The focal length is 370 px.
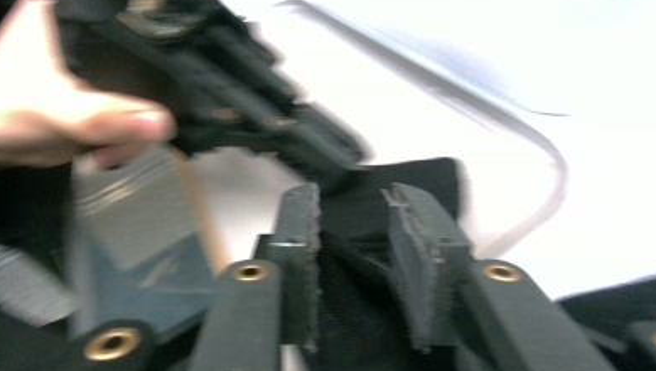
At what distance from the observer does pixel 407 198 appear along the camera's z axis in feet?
0.335

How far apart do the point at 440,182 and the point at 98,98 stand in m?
0.145

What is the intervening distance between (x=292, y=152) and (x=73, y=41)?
0.091 metres

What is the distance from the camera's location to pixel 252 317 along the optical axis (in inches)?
2.36

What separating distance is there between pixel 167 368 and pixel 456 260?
5.8 centimetres

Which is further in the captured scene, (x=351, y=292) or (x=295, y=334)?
(x=351, y=292)

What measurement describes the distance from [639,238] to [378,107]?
142mm

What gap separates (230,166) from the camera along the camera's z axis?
0.226 metres

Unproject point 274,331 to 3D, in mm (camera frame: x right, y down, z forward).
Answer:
(-8, 23, 57)

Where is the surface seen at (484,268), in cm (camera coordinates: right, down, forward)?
(3.1, 1.7, 7.3)

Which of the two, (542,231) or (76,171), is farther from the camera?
(76,171)

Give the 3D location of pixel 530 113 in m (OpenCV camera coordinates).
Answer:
(0.107, -0.038, 0.196)

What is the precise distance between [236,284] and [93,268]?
0.559ft

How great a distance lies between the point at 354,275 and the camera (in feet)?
0.356

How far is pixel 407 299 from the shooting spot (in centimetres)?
9.0

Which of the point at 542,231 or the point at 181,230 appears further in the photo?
the point at 181,230

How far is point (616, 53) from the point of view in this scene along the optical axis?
8.33 inches

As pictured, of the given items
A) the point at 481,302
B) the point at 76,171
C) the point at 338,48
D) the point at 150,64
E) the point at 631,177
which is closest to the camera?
the point at 481,302

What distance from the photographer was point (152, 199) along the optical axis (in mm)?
222

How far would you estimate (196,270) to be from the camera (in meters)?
0.181

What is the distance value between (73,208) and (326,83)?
0.185 metres

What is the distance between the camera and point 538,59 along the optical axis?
0.222m

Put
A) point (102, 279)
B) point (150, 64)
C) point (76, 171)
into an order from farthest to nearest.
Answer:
1. point (76, 171)
2. point (102, 279)
3. point (150, 64)
